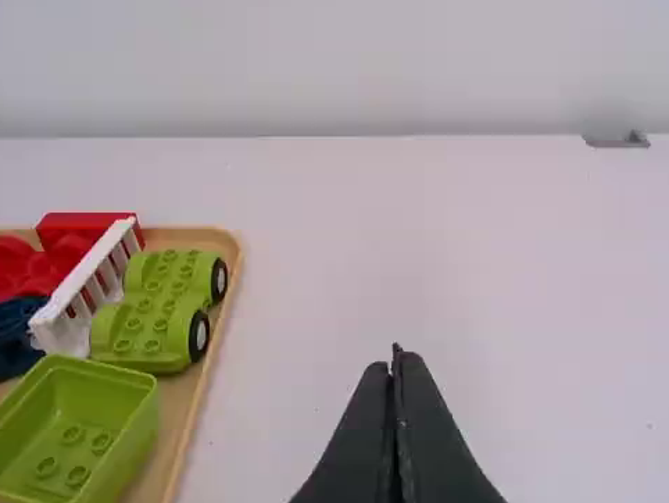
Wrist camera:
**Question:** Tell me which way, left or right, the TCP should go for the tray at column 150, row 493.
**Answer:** left

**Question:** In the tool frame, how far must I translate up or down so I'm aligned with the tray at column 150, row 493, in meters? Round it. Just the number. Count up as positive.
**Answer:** -0.17

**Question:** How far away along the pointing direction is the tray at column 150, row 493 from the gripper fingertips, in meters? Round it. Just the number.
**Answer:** 0.10

